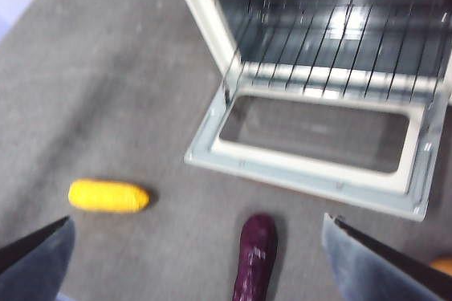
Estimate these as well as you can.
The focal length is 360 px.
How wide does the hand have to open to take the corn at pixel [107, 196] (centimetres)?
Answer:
4.5
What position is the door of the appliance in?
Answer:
Open, folded down
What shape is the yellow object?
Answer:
It is a short, thick cylinder with rounded ends.
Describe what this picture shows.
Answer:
A small oven-like appliance with a wire rack and its door lowered sits on a grey surface, with what look like a yellow corn cob and a purple eggplant nearby and gripper fingers at the lower edges.
